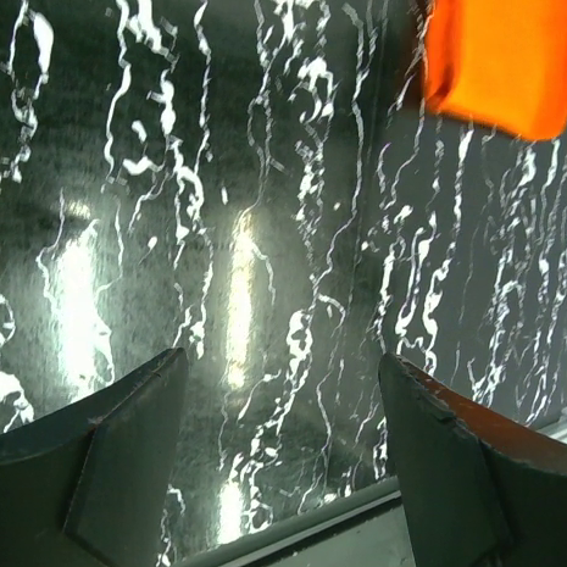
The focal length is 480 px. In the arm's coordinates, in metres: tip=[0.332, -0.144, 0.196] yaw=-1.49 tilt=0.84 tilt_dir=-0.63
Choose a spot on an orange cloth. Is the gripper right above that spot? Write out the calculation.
Orange cloth: pixel (502, 57)
Spot straight below the gripper: (110, 264)
Error right in the image ≈ 0.365 m
Error up in the image ≈ 0.162 m
Image right, in the arm's axes = (cos(yaw), sin(yaw)) = (cos(-1.49), sin(-1.49)) = (0.081, -0.997)
Image up, in the arm's axes = (-sin(yaw), cos(yaw)) = (0.997, 0.081)
Move = error right × image right + error up × image up = 0.365 × (0.081, -0.997) + 0.162 × (0.997, 0.081) = (0.191, -0.351) m
Goal = tip + move = (0.332, -0.144) + (0.191, -0.351) = (0.523, -0.495) m
Distance to move = √(0.191² + (-0.351)²) = 0.400 m
Lined up (within 0.02 m)? 0.400 ≥ 0.02, so no
